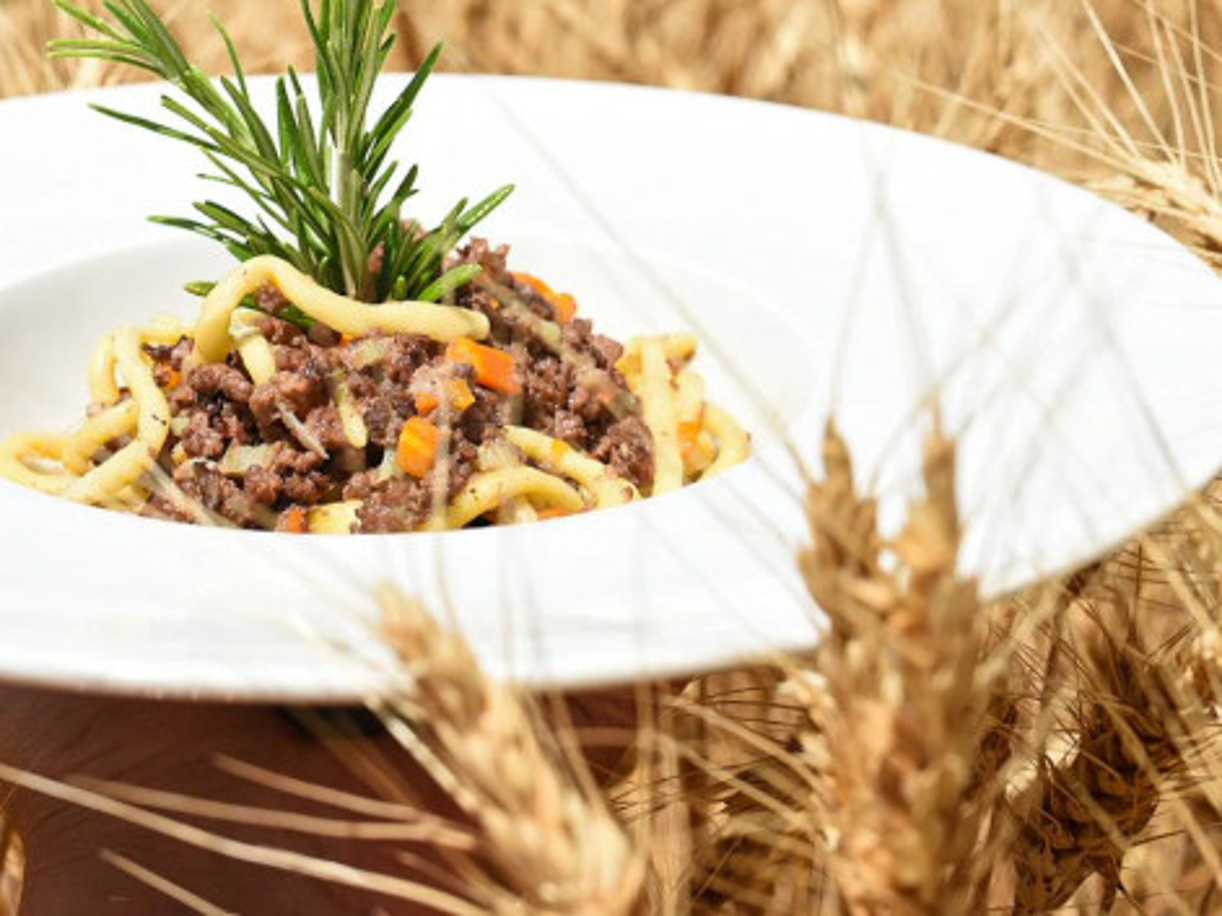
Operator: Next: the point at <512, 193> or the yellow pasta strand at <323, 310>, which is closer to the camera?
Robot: The yellow pasta strand at <323, 310>.
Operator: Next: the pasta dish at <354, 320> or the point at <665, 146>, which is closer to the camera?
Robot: The pasta dish at <354, 320>.
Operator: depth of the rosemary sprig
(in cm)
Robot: 42.2 centimeters.
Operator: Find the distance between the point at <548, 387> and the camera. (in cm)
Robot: 41.9 centimeters.
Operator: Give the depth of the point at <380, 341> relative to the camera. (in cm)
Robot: 40.4 centimeters.
